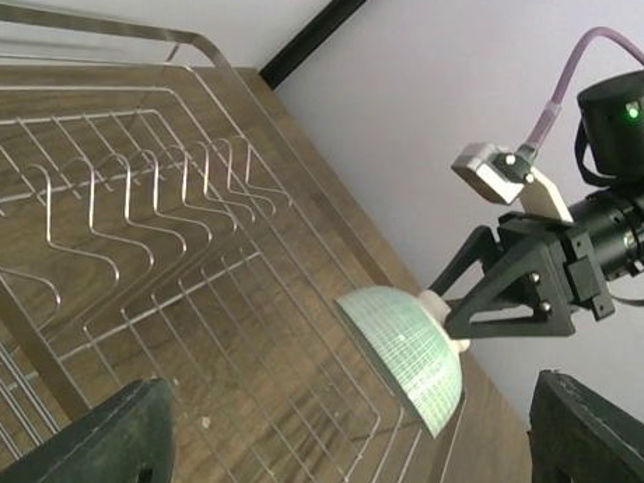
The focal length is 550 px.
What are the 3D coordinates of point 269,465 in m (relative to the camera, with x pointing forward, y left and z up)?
(0.427, 0.039, -0.170)

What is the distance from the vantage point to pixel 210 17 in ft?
2.001

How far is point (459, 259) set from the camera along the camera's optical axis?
40.8 cm

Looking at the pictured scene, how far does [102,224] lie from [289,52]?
507 millimetres

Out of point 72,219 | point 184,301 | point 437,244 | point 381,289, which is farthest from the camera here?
point 437,244

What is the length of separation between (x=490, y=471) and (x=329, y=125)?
54.6 cm

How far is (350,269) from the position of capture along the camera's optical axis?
27.39 inches

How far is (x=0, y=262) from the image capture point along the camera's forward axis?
1.178 feet

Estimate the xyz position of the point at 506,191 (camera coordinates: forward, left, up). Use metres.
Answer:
(0.361, -0.124, 0.034)

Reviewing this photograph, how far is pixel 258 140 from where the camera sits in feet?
2.319

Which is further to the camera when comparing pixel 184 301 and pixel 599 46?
pixel 599 46

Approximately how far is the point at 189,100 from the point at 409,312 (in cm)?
42.1

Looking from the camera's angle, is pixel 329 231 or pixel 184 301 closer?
pixel 184 301

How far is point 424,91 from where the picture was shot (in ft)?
2.645

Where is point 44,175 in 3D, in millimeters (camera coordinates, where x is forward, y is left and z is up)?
(423, 211, 50)

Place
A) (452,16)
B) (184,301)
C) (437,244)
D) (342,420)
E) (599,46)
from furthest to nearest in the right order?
(437,244) → (452,16) → (599,46) → (342,420) → (184,301)

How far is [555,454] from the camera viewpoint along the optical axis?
0.082 metres

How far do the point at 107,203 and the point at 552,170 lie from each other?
60.1 cm

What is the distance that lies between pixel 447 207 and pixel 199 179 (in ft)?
1.384

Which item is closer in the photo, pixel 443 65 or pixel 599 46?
pixel 599 46

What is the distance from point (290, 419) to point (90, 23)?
0.345 metres

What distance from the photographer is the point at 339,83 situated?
0.853 m

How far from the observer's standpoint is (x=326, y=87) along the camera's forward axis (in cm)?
86.3
